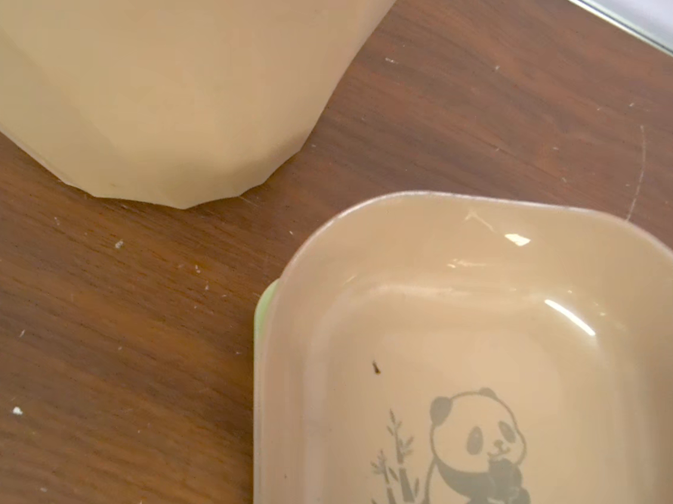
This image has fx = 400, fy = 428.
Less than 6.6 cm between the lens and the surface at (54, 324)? No
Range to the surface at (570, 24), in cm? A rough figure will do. About 30 cm
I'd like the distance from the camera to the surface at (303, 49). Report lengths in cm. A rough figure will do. About 10 cm
